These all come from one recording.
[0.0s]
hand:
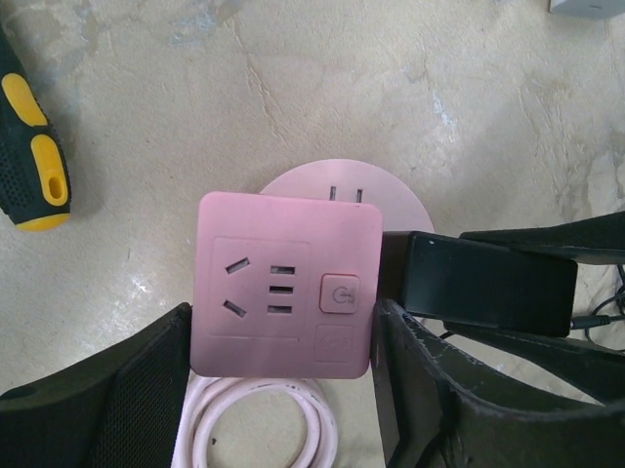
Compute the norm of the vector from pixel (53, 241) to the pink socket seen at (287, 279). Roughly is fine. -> about 13 centimeters
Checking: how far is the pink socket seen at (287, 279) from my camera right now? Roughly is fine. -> about 13 centimeters
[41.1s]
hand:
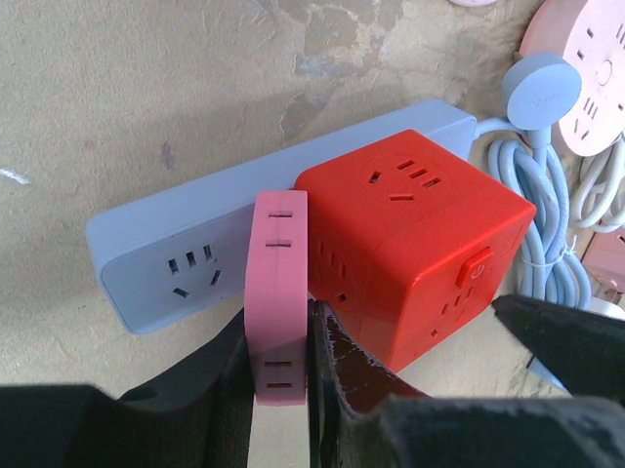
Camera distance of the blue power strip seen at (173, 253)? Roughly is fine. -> about 13 centimeters
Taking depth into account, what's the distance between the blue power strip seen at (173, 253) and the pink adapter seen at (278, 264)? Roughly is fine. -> about 4 centimeters
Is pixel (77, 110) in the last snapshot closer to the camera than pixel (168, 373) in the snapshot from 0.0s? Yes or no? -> no
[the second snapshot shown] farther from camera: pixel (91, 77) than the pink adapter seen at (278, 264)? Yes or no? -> yes
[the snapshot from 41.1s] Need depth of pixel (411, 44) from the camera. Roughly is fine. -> about 22 centimeters
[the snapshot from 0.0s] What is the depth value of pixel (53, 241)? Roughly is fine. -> about 19 centimeters
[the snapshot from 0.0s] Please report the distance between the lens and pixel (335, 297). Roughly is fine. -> about 13 centimeters
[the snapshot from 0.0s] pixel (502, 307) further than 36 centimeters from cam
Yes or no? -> no
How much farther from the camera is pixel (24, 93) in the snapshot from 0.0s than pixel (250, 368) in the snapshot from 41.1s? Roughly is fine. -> 8 centimeters
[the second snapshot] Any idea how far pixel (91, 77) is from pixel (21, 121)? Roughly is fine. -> about 3 centimeters
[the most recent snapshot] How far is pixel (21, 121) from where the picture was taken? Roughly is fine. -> about 14 centimeters
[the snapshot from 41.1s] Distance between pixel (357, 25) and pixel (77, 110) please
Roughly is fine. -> about 13 centimeters
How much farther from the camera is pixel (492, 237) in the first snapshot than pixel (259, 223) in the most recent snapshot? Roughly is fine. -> 4 centimeters
